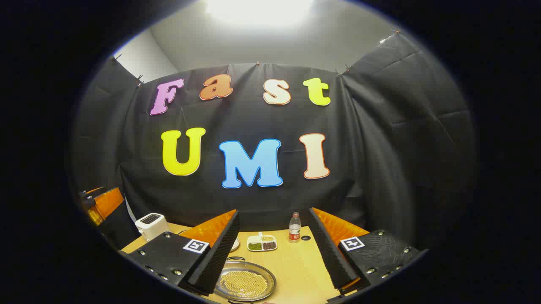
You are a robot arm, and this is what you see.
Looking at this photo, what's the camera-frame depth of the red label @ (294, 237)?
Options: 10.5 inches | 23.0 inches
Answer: 23.0 inches
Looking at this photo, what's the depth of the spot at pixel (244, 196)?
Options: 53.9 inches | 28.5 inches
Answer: 28.5 inches
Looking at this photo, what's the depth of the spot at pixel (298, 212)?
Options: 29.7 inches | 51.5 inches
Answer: 29.7 inches
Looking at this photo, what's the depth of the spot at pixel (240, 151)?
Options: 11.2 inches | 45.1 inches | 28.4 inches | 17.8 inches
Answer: 28.4 inches
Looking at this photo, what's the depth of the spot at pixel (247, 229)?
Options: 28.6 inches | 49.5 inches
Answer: 28.6 inches
